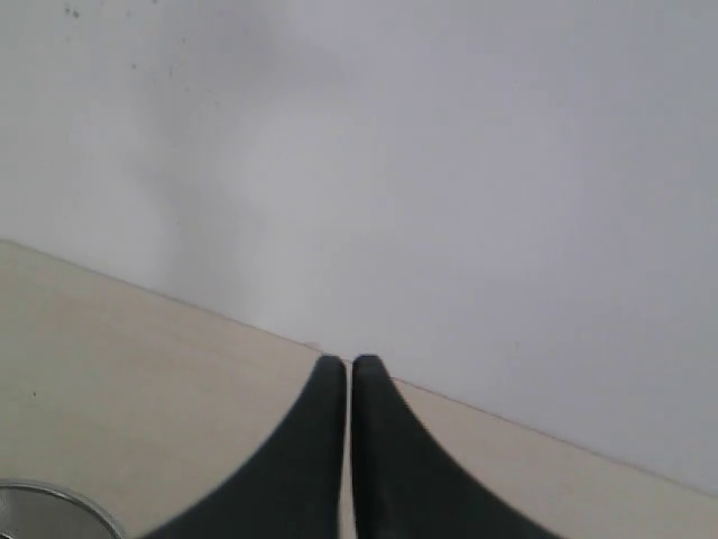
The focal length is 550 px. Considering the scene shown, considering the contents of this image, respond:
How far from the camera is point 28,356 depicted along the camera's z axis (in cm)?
58.2

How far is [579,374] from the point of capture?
54.5 centimetres

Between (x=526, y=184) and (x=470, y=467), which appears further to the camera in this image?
(x=470, y=467)

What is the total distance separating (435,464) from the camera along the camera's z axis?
0.251ft

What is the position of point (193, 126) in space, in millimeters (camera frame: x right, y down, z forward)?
(-157, -118, 531)

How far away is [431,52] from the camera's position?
427mm

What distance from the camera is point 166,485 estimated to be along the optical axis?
0.482 m

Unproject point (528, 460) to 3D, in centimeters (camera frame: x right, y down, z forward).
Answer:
(17.4, 21.5, 56.7)

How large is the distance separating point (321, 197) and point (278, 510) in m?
0.474

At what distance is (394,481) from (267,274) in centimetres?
54.3

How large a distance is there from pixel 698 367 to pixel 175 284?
54.9 cm

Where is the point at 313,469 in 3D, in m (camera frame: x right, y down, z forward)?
(-0.006, 0.029, 0.074)

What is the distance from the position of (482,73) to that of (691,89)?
14.3 cm

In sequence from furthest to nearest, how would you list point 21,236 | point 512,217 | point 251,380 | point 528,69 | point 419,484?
point 21,236 > point 251,380 > point 512,217 > point 528,69 > point 419,484

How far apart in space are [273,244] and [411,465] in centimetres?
51.5

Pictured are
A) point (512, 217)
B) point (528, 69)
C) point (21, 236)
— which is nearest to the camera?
point (528, 69)

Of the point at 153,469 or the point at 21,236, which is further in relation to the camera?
the point at 21,236

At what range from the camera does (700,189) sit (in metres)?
0.421

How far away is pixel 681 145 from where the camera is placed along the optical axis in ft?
1.341

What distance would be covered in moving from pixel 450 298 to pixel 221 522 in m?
0.498

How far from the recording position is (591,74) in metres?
0.402

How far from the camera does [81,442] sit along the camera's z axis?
505 millimetres
